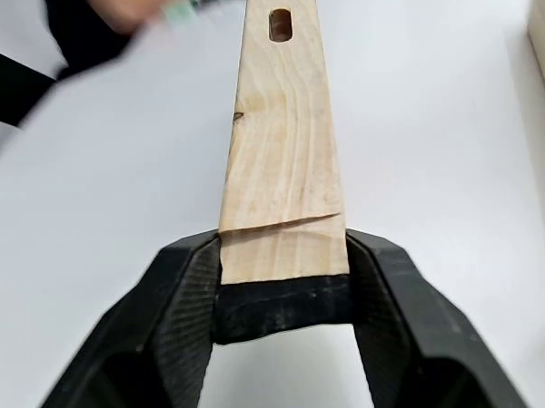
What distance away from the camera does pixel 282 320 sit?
7.1 cm

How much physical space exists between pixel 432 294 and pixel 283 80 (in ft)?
0.338

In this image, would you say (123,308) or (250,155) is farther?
(250,155)

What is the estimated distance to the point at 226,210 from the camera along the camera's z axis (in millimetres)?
92

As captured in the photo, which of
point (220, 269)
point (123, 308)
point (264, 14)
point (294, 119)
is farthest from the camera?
point (264, 14)

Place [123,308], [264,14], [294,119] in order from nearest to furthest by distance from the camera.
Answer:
[123,308]
[294,119]
[264,14]

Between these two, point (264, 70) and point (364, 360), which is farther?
point (264, 70)

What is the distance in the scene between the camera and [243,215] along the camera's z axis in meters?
0.090

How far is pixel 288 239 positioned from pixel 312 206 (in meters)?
0.014

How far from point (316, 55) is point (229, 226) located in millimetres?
89

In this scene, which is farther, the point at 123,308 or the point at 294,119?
the point at 294,119

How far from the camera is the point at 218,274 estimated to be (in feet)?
0.271

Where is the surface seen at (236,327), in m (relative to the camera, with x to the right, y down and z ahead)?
(-0.010, 0.034, 0.074)

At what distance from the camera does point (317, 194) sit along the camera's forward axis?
0.301 ft

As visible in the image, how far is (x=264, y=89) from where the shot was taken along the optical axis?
12.1 cm

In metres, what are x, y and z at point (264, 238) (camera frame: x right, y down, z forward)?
(-0.002, 0.011, 0.086)

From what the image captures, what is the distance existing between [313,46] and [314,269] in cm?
10.4

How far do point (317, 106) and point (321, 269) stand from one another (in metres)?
0.069

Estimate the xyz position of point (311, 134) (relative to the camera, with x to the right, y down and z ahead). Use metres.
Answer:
(0.015, -0.027, 0.106)

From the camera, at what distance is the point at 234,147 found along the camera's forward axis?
0.339 feet

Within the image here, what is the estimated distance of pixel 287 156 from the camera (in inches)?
4.01

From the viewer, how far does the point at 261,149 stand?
0.340 ft
